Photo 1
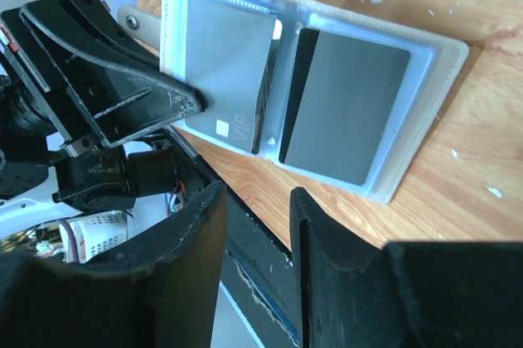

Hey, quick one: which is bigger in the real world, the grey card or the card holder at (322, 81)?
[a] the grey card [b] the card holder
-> b
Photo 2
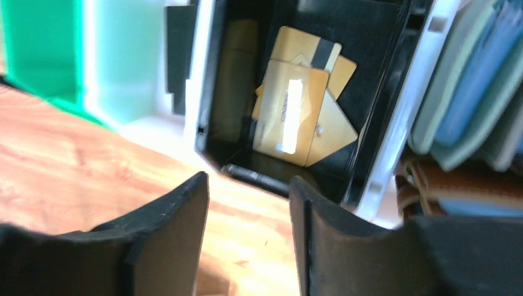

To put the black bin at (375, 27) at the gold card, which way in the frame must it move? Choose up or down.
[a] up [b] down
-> b
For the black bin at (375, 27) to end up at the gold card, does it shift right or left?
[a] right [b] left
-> b
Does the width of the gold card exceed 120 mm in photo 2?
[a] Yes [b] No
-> b
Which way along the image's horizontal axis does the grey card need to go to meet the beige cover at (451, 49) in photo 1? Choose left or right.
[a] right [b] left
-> a
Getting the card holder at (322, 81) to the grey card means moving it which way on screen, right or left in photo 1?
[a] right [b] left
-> b
